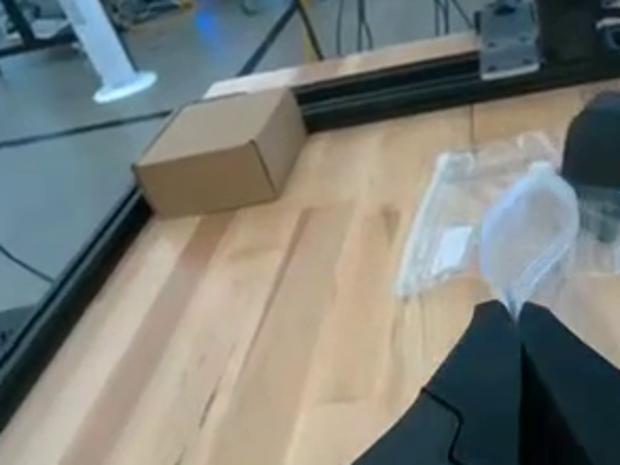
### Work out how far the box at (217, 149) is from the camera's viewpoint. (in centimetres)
~54.1 cm

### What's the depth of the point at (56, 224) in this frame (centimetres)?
~246.0 cm

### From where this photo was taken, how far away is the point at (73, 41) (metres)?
~3.958 m

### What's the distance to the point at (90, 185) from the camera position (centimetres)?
~264.3 cm

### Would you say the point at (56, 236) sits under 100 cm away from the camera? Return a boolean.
false

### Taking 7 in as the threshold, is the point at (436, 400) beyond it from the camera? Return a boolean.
false

